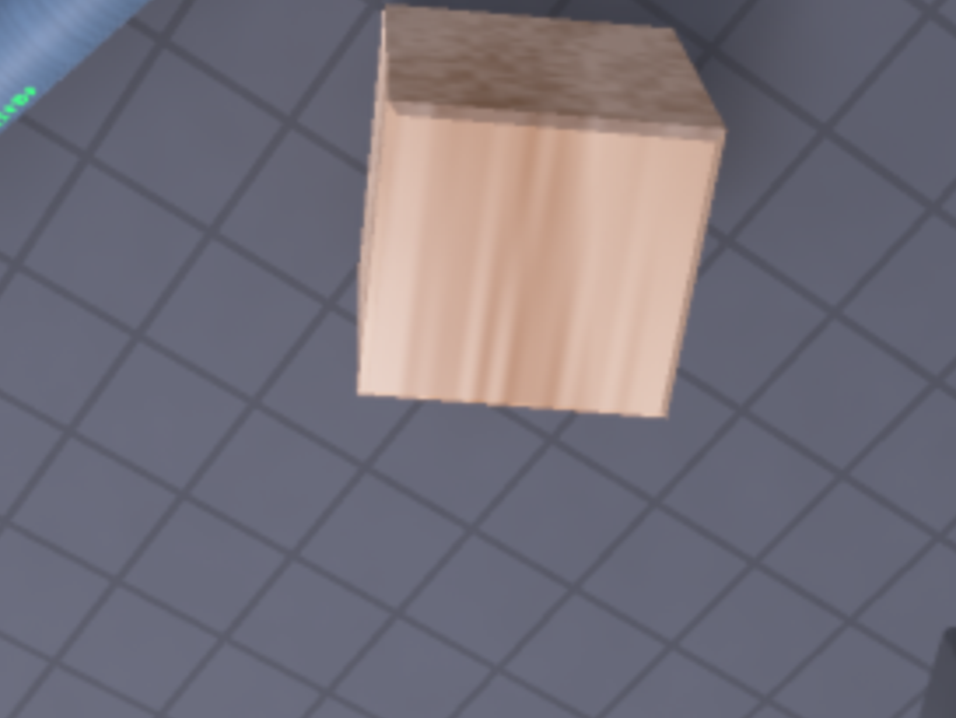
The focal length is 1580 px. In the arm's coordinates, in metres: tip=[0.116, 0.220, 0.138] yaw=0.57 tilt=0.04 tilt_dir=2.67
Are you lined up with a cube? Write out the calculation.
Cube: pixel (534, 211)
Where the gripper would land: (334, 171)
Offset right in the image ≈ 0.023 m
Offset up in the image ≈ 0.012 m, ignoring height (the point only appears below the landing spot because of the viewpoint)
Image right, in the arm's axes = (cos(yaw), sin(yaw)) = (cos(0.57), sin(0.57)) = (0.842, 0.540)
Image up, in the arm's axes = (-sin(yaw), cos(yaw)) = (-0.540, 0.842)
Move = offset right * image right + offset up * image up = 0.023 * (0.842, 0.540) + 0.012 * (-0.540, 0.842) = (0.013, 0.023) m
New position = tip + move = (0.116, 0.220) + (0.013, 0.023) = (0.129, 0.243) m
Distance to move = sqrt(0.013^2 + 0.023^2) = 0.026 m
Lined up (within 0.02 m)? 0.026 >= 0.02, so no
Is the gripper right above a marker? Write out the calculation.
Marker: pixel (19, 47)
Where the gripper would land: (334, 171)
Offset right in the image ≈ -0.039 m
Offset up in the image ≈ 0.020 m
Image right, in the arm's axes = (cos(yaw), sin(yaw)) = (cos(0.57), sin(0.57)) = (0.842, 0.540)
Image up, in the arm's axes = (-sin(yaw), cos(yaw)) = (-0.540, 0.842)
Move = offset right * image right + offset up * image up = -0.039 * (0.842, 0.540) + 0.020 * (-0.540, 0.842) = (-0.044, -0.004) m
New position = tip + move = (0.116, 0.220) + (-0.044, -0.004) = (0.072, 0.216) m
Distance to move = sqrt((-0.044)^2 + (-0.004)^2) = 0.044 m
Lined up (within 0.02 m)? 0.044 >= 0.02, so no
